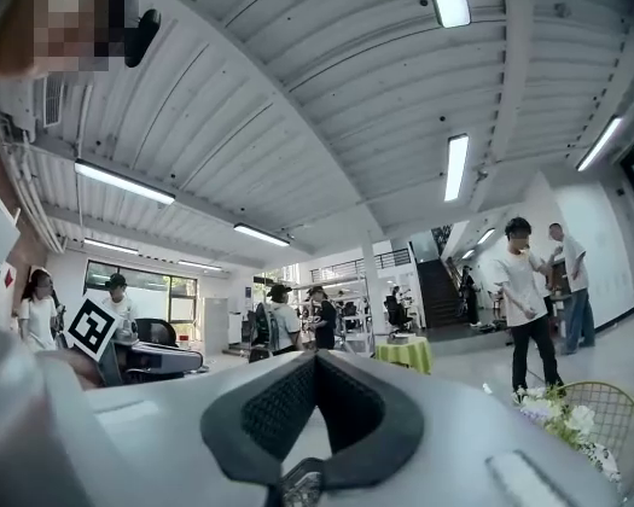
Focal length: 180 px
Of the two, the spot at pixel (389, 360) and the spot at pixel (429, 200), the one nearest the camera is the spot at pixel (389, 360).
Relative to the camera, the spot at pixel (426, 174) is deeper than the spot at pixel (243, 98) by 1.07 m.
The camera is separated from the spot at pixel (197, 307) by 4.43 m.
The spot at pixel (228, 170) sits 1.98 m from the camera.
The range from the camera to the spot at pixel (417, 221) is 3.57 m.
